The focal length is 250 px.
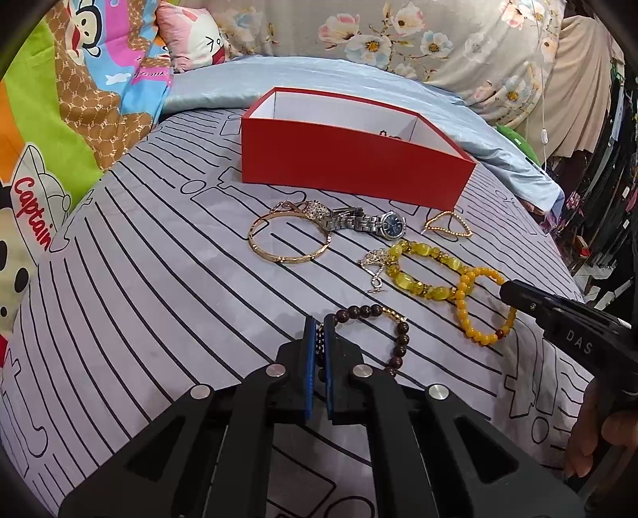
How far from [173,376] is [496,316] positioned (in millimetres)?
235

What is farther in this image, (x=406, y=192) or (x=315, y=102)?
(x=315, y=102)

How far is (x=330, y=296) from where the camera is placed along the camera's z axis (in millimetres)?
156

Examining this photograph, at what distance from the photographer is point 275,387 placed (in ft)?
0.224

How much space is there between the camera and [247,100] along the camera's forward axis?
0.365 meters

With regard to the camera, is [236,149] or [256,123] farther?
[236,149]

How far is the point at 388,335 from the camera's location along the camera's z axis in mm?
143

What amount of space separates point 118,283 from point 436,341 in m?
0.224

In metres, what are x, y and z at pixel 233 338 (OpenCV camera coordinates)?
(-0.048, 0.045, 0.127)

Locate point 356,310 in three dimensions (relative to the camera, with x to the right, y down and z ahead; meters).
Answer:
(0.022, 0.031, 0.145)

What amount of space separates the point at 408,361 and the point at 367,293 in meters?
0.053

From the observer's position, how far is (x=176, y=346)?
11.6 centimetres

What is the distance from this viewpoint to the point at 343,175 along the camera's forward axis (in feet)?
0.706

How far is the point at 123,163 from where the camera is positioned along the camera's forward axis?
225mm

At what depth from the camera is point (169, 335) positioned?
119mm

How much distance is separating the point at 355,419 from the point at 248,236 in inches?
5.84

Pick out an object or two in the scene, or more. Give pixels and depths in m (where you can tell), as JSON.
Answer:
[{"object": "small silver chain", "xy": [375, 267]}, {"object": "silver wristwatch", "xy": [379, 224], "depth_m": 0.197}, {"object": "bed sheet", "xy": [159, 318], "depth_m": 0.124}, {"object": "dark bead bracelet", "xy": [393, 337]}, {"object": "gold bangle", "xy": [288, 238]}]

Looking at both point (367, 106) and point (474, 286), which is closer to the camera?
point (474, 286)
